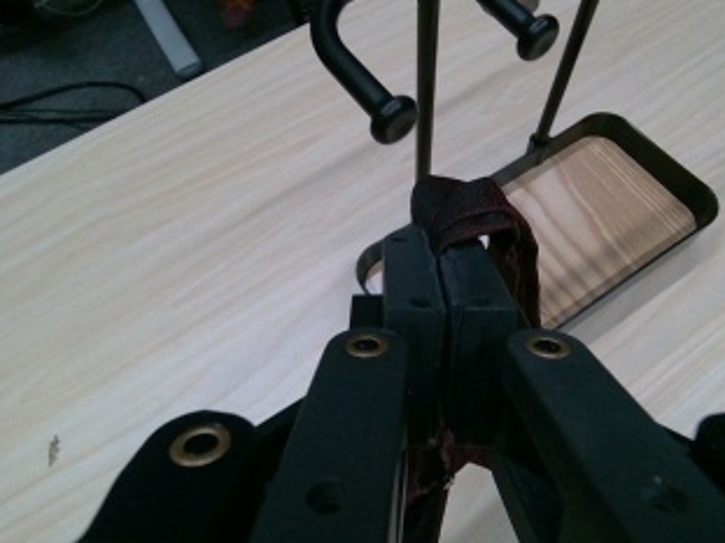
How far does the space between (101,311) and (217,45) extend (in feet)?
4.057

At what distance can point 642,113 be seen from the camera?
347mm

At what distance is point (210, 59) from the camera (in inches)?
53.20

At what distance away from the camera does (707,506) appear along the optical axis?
47 millimetres

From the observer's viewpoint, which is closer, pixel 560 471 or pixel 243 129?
pixel 560 471

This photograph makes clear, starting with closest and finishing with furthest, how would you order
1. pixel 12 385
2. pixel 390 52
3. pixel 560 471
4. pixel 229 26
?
pixel 560 471, pixel 12 385, pixel 390 52, pixel 229 26

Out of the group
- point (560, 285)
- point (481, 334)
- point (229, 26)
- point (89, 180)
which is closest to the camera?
point (481, 334)

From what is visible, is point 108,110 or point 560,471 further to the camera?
point 108,110

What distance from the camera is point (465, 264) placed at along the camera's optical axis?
0.098 meters

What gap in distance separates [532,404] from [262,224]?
0.967 feet

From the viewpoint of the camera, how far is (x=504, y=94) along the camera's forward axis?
0.370 meters

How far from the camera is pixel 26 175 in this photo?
0.389m

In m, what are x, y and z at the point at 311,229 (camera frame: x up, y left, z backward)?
(0.028, 0.033, -0.337)

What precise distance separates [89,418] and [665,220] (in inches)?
14.17

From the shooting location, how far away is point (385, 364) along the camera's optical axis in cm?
7.3

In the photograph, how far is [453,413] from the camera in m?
0.087

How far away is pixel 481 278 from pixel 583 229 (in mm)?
240

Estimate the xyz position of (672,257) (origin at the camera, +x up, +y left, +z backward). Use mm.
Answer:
(9, -189, -295)

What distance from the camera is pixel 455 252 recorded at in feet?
0.342

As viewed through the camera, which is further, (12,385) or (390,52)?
(390,52)

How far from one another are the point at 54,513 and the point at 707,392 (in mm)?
354

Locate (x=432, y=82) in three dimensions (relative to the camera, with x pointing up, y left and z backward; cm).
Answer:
(7.5, -2.8, -19.8)

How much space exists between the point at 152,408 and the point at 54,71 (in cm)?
145.0
